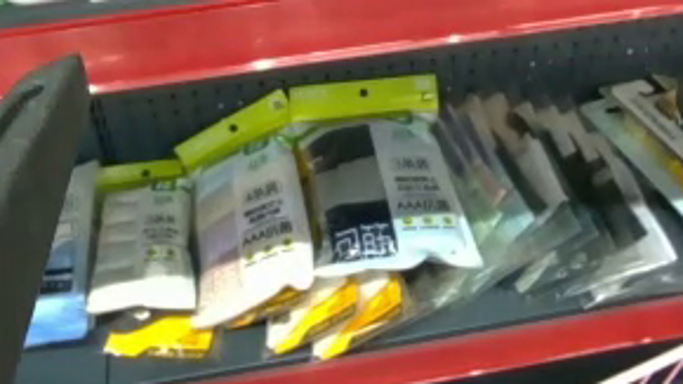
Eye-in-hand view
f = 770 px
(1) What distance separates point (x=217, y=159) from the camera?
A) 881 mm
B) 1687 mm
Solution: A)
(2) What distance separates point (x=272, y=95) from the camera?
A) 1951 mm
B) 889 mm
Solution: B)
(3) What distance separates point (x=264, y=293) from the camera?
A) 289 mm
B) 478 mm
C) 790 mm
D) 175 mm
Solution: C)
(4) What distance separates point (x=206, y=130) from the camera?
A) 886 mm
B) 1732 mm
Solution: A)
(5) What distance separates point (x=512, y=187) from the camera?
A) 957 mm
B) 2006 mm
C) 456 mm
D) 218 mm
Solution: A)
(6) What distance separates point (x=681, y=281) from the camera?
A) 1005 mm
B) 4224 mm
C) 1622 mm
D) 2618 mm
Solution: A)
